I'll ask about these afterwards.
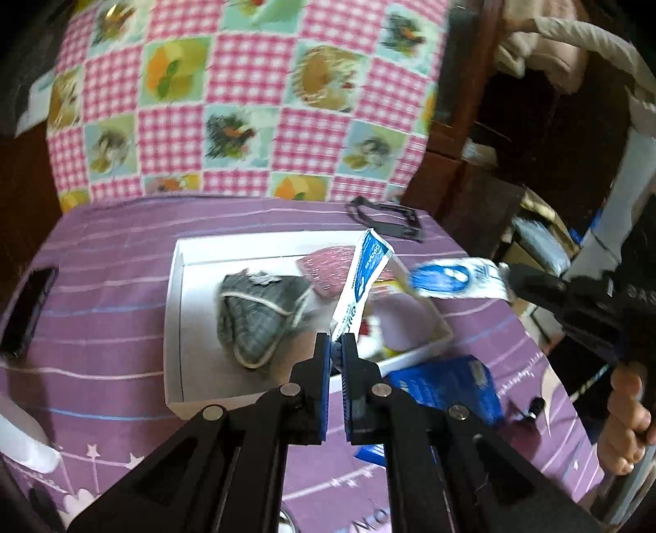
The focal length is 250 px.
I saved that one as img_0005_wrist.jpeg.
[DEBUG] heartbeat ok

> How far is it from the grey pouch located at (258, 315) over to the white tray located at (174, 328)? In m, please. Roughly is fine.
0.09m.
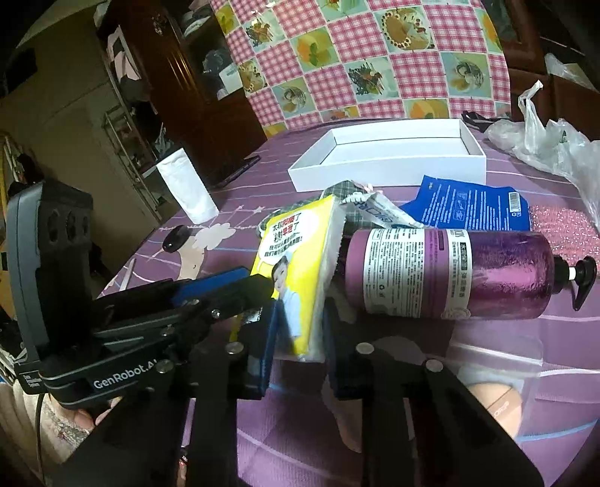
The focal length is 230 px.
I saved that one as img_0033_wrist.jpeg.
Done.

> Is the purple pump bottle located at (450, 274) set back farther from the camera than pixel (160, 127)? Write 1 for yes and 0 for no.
0
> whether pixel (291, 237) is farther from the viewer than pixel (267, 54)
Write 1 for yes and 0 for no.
0
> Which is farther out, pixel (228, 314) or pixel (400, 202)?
Pixel (400, 202).
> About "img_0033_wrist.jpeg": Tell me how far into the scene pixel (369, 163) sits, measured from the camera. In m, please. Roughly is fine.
0.26m.
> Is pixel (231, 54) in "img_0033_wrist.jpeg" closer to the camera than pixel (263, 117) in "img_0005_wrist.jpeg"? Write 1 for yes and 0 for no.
0
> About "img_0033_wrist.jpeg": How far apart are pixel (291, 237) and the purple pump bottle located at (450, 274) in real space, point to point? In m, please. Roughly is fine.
0.10m.
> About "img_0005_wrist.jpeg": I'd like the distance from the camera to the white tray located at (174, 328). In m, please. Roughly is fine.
0.19m.
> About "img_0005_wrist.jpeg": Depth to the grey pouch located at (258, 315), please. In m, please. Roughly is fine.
0.19m.
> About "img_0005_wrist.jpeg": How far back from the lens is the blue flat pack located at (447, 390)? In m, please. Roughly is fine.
0.21m.
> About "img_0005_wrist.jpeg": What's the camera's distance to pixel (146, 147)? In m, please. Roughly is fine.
0.30m.
